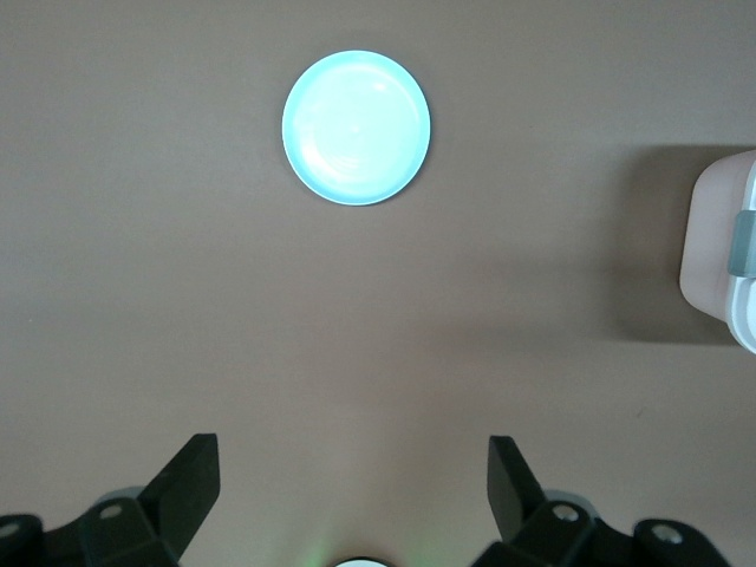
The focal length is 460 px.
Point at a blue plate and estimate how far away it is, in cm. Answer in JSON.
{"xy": [356, 126], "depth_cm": 57.8}
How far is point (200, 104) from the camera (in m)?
0.59
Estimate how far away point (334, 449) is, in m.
0.67
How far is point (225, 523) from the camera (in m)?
0.71
